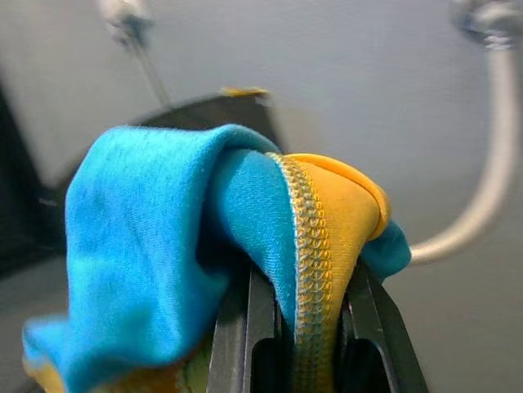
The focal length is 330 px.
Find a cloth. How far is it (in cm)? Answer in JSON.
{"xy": [164, 204], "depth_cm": 7.7}
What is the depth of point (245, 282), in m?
0.076
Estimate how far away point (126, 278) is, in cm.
8.8
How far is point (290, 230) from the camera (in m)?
0.068
